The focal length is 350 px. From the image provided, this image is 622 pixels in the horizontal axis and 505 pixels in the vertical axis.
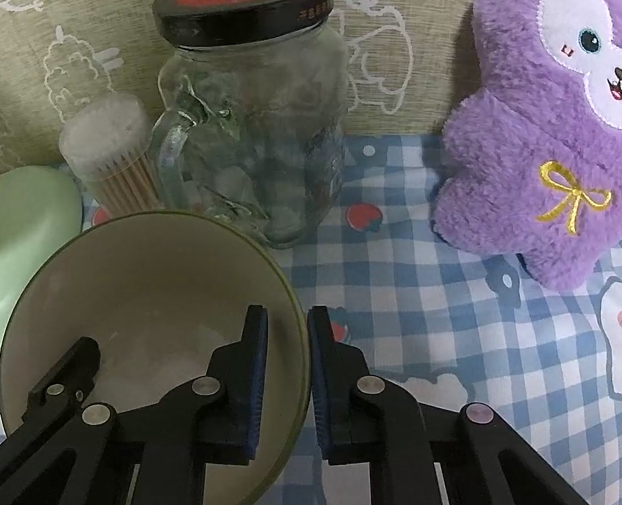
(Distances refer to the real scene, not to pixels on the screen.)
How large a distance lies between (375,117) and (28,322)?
0.242m

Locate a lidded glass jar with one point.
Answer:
[254, 133]

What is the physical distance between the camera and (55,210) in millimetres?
205

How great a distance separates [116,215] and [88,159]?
5.3 cm

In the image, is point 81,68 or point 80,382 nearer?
point 80,382

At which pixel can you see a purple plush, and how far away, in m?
(570, 121), 0.118 m

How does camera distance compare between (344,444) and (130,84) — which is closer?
(344,444)

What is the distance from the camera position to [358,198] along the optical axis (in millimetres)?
223

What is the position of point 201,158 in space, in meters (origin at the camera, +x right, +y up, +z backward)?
(-0.045, 0.039, -0.137)

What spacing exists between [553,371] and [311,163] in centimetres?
17.7

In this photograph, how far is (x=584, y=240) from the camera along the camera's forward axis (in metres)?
0.145

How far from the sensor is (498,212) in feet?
0.535

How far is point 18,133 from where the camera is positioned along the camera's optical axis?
221mm

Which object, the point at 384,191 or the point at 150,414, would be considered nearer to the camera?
the point at 150,414

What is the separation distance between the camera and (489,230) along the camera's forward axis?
0.174m

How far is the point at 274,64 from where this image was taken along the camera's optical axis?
4.40 inches

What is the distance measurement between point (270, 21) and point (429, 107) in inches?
6.54

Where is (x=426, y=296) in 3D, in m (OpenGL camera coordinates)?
(0.064, -0.025, -0.188)

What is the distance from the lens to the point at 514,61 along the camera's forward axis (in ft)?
0.421
